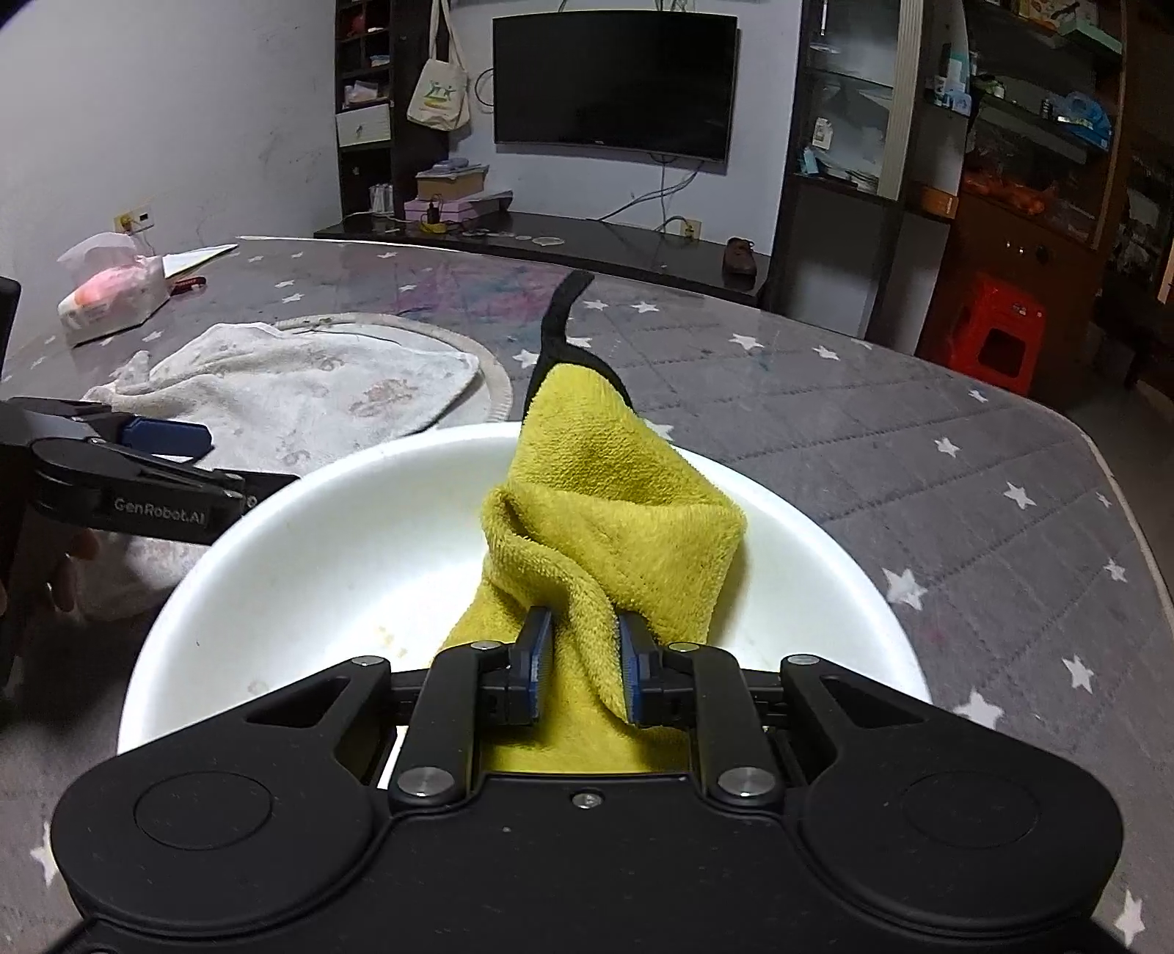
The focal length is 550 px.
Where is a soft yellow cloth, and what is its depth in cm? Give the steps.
Location: (615, 506)
Endpoints: (482, 509), (730, 566)
Span in the image = √((730 − 482)² + (566 − 509)²) = 254 px
True span ≈ 7.2 cm
Depth = focal length × true span / span in the image = 550 × 7.2 / 254 = 15.6 cm
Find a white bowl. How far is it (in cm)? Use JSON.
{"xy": [330, 558], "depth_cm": 18.2}
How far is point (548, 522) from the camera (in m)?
0.147
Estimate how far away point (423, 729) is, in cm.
6.7
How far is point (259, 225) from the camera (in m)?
1.937
